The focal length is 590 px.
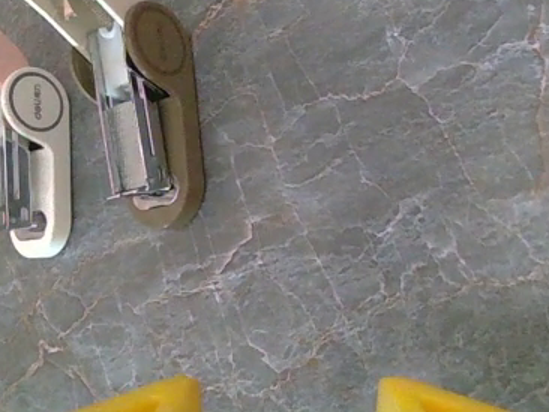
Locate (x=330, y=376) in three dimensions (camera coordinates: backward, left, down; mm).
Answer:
(-152, -14, 44)

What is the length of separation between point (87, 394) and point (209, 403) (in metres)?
0.055

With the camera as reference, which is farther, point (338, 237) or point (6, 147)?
point (6, 147)

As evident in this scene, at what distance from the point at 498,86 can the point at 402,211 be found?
0.036 metres

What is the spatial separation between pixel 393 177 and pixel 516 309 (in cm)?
4.1

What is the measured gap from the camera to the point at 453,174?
13.5 cm

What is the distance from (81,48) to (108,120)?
0.023 metres

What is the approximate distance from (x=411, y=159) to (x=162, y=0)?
103mm

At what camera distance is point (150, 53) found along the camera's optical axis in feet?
0.546

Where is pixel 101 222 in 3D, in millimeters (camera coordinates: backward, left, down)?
(-204, 60, 6)

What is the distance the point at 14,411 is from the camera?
0.229 metres

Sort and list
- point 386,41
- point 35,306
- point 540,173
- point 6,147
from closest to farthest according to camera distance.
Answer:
point 540,173 < point 386,41 < point 6,147 < point 35,306

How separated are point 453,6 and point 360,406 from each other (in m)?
0.100

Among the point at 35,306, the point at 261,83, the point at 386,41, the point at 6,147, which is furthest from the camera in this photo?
the point at 35,306

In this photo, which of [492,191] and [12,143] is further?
[12,143]

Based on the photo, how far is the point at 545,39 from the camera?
0.124 metres

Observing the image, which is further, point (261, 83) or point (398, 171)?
point (261, 83)

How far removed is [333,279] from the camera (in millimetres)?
152

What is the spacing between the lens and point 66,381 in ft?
0.695

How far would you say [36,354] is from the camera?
0.222 meters

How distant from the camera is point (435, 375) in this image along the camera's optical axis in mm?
136

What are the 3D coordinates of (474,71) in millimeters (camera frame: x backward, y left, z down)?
(-133, -46, -31)

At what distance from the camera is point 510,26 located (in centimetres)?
12.8
